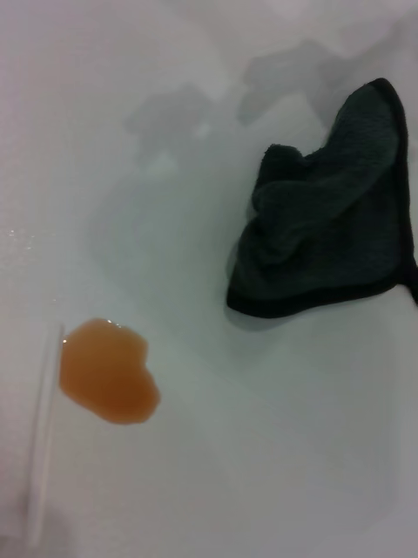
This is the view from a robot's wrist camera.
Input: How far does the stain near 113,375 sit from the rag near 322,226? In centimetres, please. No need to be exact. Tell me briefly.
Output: Close to 12 cm.
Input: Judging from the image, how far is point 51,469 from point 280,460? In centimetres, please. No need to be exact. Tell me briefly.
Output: I get 10 cm.
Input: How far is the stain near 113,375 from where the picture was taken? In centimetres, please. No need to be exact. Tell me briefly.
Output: Roughly 23 cm from the viewpoint.
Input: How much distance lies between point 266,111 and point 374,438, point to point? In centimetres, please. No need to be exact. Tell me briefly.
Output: About 18 cm.
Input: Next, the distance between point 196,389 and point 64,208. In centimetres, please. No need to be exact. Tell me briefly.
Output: Roughly 10 cm in a straight line.
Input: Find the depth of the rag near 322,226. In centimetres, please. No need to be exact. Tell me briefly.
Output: The rag near 322,226 sits about 26 cm away.
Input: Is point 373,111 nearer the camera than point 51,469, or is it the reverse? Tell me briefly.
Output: The nearer one is point 51,469.
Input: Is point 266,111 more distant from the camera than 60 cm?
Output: no
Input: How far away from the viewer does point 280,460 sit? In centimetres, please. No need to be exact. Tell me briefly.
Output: Around 25 cm.
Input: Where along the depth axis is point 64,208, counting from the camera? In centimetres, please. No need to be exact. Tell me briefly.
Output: That's 23 cm.
